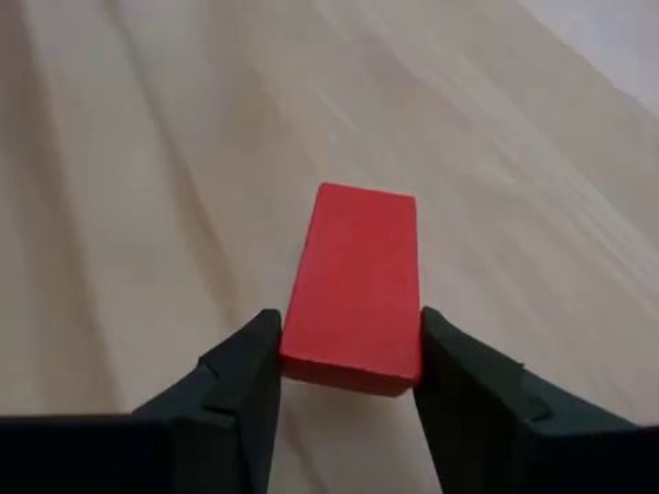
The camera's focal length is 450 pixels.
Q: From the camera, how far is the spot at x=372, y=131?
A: 0.187 meters
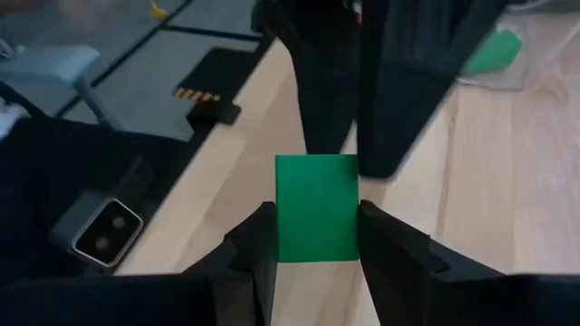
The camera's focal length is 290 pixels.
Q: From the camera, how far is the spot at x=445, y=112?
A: 0.289 meters
